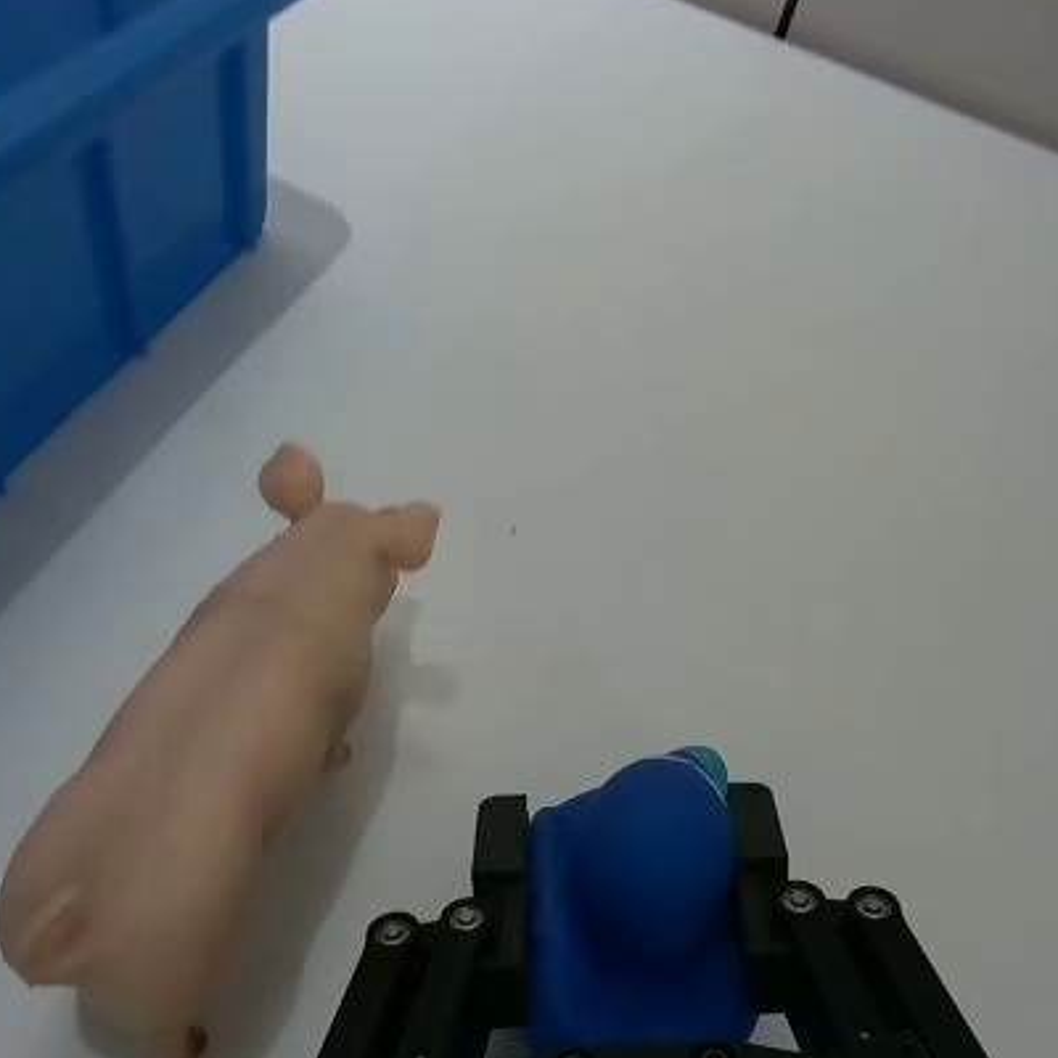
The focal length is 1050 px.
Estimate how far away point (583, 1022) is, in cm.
14.6
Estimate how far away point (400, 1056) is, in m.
0.121
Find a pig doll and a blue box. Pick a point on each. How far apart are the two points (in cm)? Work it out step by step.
Pig doll: at (128, 884), depth ~ 12.3 cm
Blue box: at (9, 117), depth ~ 16.7 cm
Gap across the image ~ 11.7 cm
Depth gap = 16.7 - 12.3 = 4.4 cm
Straight-line distance = sqrt(gap across the image**2 + depth gap**2) = sqrt(11.7**2 + 4.4**2) = 12.5 cm
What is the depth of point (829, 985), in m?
0.133
